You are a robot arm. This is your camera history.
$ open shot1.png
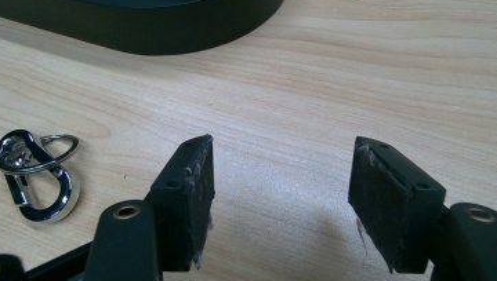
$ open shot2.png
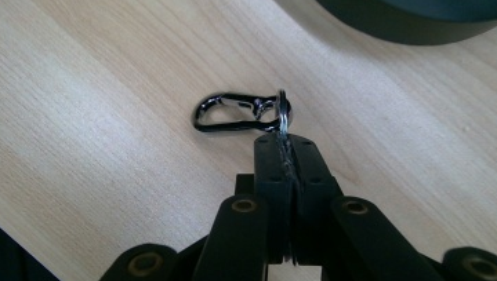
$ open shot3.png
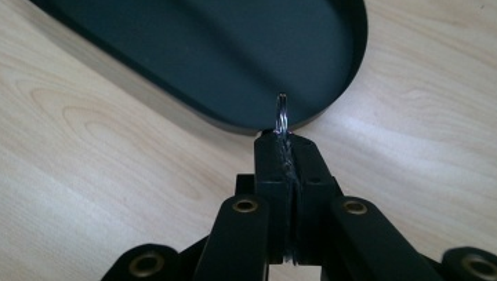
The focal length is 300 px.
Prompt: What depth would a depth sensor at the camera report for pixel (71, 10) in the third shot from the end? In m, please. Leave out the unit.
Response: 0.157

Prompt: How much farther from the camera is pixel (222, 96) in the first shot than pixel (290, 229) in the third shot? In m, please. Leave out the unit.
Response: 0.067

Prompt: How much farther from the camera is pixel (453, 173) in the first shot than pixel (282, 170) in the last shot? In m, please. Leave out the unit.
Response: 0.038

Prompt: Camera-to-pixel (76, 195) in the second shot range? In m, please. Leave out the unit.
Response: 0.146

